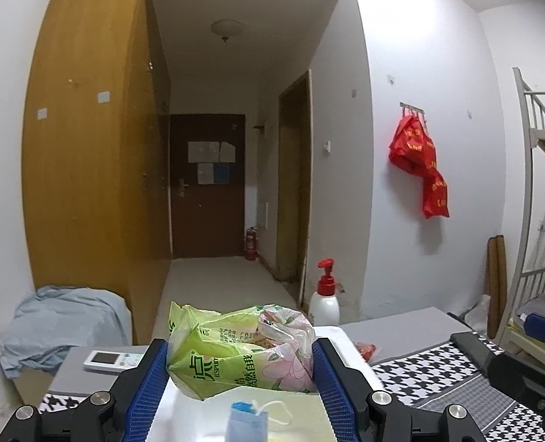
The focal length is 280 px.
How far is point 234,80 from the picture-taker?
3693mm

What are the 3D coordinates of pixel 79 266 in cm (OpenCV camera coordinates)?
(-98.9, 19.7, 116.8)

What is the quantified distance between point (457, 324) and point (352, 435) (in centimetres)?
73.6

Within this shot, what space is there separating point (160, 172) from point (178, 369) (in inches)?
116.74

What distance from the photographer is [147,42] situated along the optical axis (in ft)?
5.09

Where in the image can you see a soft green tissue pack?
[238,355]

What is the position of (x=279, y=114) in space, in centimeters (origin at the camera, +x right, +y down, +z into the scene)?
(10.1, -116.5, 288.6)

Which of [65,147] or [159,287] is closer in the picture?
[65,147]

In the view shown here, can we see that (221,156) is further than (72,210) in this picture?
Yes

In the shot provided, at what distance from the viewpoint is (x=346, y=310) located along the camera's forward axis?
1.66 metres

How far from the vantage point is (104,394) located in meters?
0.06

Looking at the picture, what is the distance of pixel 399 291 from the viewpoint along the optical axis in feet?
5.20

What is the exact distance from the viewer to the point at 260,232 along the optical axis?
3766mm

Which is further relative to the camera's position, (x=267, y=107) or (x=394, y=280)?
(x=267, y=107)

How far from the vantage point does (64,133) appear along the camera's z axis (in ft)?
3.49

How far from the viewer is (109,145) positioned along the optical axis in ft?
3.77

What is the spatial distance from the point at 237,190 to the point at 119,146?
2.76 metres

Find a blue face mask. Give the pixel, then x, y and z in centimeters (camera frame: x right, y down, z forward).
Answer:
(245, 428), at (-2.0, 18.3, 19.6)

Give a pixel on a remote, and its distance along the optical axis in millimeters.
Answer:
(112, 359), 386 millimeters

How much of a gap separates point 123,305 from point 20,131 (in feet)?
3.70
